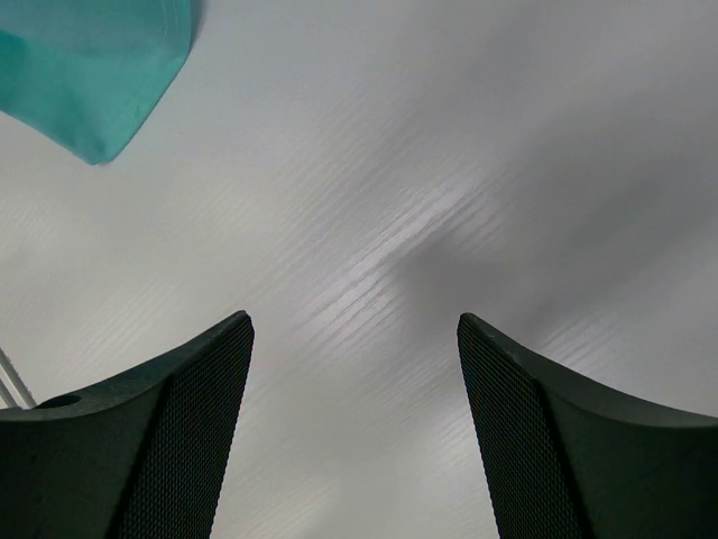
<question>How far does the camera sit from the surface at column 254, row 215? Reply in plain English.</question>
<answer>Close to 248 mm.</answer>
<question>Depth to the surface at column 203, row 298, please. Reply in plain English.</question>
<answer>About 266 mm from the camera.</answer>
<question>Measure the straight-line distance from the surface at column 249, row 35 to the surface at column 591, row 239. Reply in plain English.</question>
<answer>Straight line: 203 mm.</answer>
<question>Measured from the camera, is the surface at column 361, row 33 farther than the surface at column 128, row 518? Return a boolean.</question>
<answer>True</answer>
